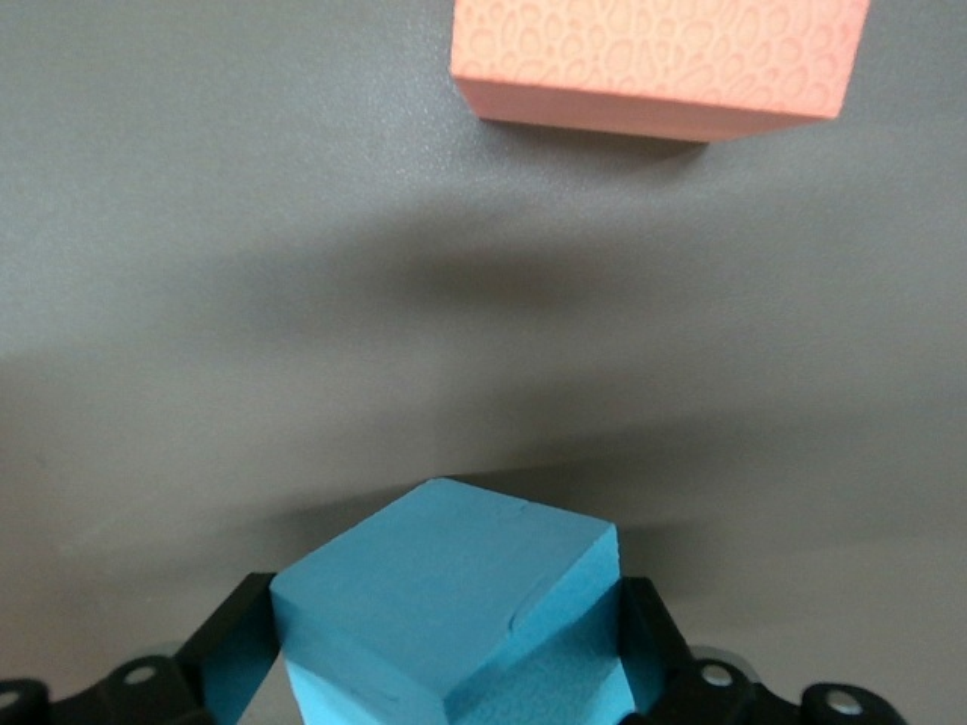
To point the jaws dead-on at the orange cube, how much should they move horizontally and vertically in the gripper frame in cm? Return JSON. Count right and down as positive.
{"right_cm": 3.9, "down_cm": -11.5}
